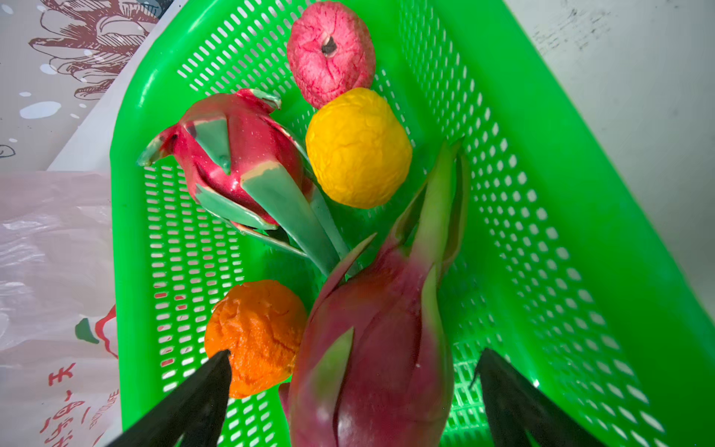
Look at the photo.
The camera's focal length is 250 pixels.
> How far off is the green basket seen at x=580, y=194 from whoever took this picture? Tell me briefly.
Roughly 79 millimeters from the viewpoint.
> What's the distance to the spot at x=588, y=400 from the camera position? Answer in a sentence.
Its depth is about 109 millimeters.
> The spot at x=259, y=56 vs the spot at x=521, y=59: is the first one nearer the camera? Return a boolean.
False
